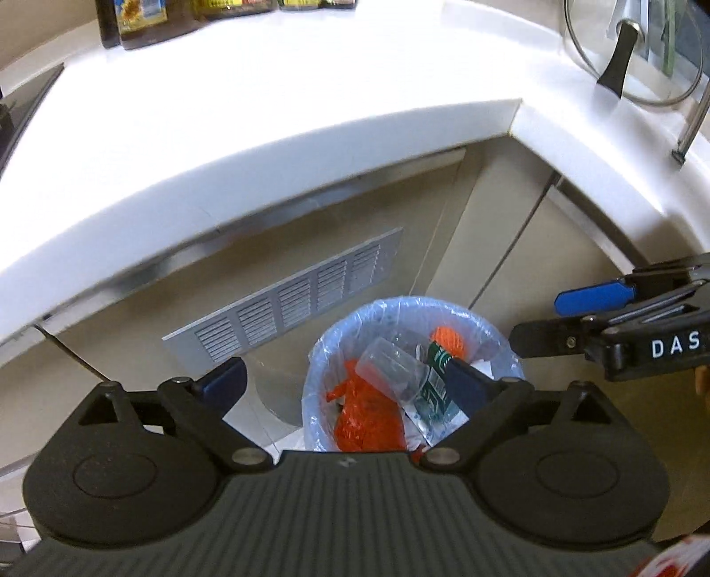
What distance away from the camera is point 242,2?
32.8cm

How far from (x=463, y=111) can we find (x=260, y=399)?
389mm

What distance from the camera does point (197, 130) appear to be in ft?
0.50

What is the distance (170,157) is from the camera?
13.8cm

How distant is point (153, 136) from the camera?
15.1 centimetres

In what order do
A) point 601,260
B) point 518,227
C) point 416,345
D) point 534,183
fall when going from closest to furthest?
point 601,260
point 534,183
point 518,227
point 416,345

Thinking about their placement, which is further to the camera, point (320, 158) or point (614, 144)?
point (614, 144)

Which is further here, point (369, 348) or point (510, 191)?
point (369, 348)

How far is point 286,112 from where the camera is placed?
0.17 meters

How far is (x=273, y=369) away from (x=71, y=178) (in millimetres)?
293

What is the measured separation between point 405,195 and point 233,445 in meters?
0.24

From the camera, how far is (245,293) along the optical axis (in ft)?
0.80

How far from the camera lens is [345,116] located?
163 mm

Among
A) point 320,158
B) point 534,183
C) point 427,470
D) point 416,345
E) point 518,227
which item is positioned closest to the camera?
point 427,470

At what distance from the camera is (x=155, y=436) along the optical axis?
0.06m

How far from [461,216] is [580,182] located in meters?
0.17

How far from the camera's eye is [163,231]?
133 mm

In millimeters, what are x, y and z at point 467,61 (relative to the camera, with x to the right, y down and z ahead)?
(123, -223, 269)

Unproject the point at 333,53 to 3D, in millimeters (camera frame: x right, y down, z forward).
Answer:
(-11, -196, 240)

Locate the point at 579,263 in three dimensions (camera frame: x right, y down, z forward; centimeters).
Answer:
(21.2, -1.5, 25.1)

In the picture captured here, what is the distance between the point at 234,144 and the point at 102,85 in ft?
0.80

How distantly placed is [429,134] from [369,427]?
0.903 feet

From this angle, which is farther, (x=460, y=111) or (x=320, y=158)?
(x=460, y=111)
